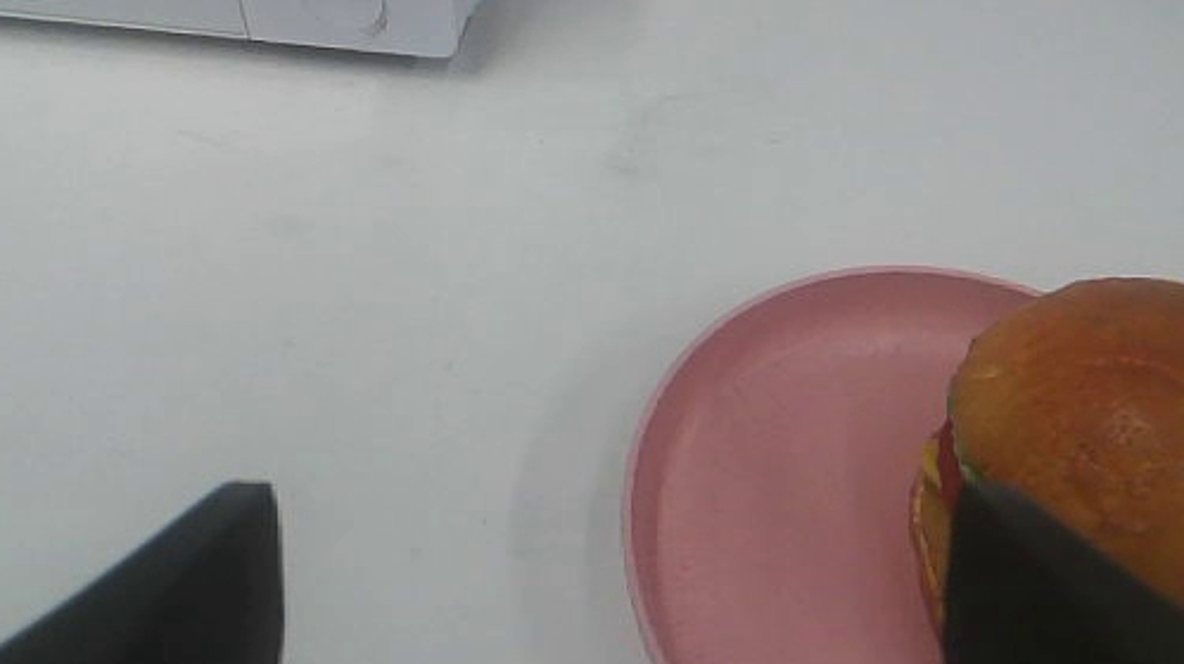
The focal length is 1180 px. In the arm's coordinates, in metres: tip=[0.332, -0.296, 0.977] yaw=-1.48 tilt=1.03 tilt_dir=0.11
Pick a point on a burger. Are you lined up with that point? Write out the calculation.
Burger: at (1154, 444)
Spot straight below the gripper: below the image
Gap right in the image ~ 0.121 m
Gap up in the image ~ 0.082 m
Image right, in the arm's axes = (cos(yaw), sin(yaw)) = (cos(-1.48), sin(-1.48)) = (0.091, -0.996)
Image up, in the arm's axes = (-sin(yaw), cos(yaw)) = (0.996, 0.091)
Move = gap right * image right + gap up * image up = 0.121 * (0.091, -0.996) + 0.082 * (0.996, 0.091) = (0.093, -0.113) m
New position = tip + move = (0.332, -0.296) + (0.093, -0.113) = (0.425, -0.409) m
Distance to move = sqrt(0.093**2 + (-0.113)**2) = 0.146 m
Lined up (within 0.02 m)? 0.146 >= 0.02, so no
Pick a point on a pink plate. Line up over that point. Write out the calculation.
Pink plate: at (774, 515)
Spot straight below the gripper: below the image
Gap right in the image ~ 0.047 m
Gap up in the image ~ 0.122 m
Image right, in the arm's axes = (cos(yaw), sin(yaw)) = (cos(-1.48), sin(-1.48)) = (0.091, -0.996)
Image up, in the arm's axes = (-sin(yaw), cos(yaw)) = (0.996, 0.091)
Move = gap right * image right + gap up * image up = 0.047 * (0.091, -0.996) + 0.122 * (0.996, 0.091) = (0.126, -0.036) m
New position = tip + move = (0.332, -0.296) + (0.126, -0.036) = (0.458, -0.332) m
Distance to move = sqrt(0.126**2 + (-0.036)**2) = 0.131 m
Lined up before moving (within 0.02 m)? 0.131 >= 0.02, so no
